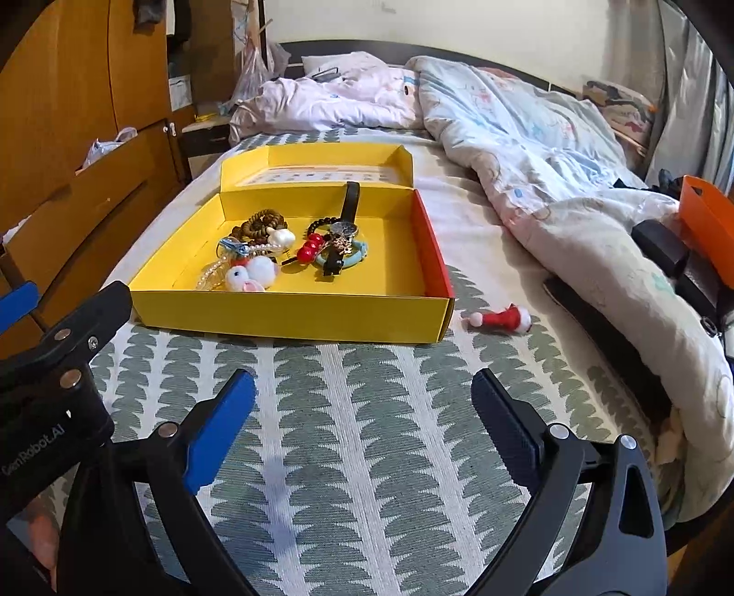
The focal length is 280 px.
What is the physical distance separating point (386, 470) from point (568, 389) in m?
0.202

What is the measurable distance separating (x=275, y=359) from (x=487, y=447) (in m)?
0.207

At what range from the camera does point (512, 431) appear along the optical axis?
7.3 cm

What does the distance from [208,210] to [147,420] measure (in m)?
0.327

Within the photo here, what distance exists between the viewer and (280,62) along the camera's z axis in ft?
3.510

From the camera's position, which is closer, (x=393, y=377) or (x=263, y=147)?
(x=393, y=377)

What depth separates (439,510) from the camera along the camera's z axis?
16.1 cm

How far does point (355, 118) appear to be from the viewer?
2.762ft

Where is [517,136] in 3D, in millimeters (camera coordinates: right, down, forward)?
(641, -654, 913)

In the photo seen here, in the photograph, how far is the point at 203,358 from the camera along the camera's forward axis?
25.4 cm

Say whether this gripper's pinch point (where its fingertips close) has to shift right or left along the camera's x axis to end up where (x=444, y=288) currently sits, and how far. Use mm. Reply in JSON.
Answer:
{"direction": "right", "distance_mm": 69}

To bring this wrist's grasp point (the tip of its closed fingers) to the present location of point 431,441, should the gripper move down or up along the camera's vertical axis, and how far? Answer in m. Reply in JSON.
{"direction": "down", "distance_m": 0.081}

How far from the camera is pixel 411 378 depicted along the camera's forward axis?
0.773ft

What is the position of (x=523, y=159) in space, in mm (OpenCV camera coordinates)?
(338, -283, 477)

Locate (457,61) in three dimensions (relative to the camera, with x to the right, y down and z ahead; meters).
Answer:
(0.580, -1.423, 1.225)

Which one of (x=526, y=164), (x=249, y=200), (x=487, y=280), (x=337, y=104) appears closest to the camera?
(x=487, y=280)

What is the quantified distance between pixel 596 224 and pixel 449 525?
40.6cm

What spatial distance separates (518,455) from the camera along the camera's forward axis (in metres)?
0.067

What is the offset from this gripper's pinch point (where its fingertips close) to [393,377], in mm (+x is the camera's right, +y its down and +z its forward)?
(26, 34, 107)

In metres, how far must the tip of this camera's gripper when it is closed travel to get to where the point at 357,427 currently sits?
0.107

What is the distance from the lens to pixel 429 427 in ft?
0.690

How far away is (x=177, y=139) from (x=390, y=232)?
1663 millimetres

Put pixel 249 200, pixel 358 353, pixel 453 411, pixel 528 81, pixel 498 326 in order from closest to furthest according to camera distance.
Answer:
pixel 453 411, pixel 358 353, pixel 498 326, pixel 249 200, pixel 528 81

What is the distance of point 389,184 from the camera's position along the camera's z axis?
429 mm

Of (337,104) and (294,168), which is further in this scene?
(337,104)

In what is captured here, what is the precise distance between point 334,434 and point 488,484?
0.433ft

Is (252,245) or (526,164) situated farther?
(526,164)
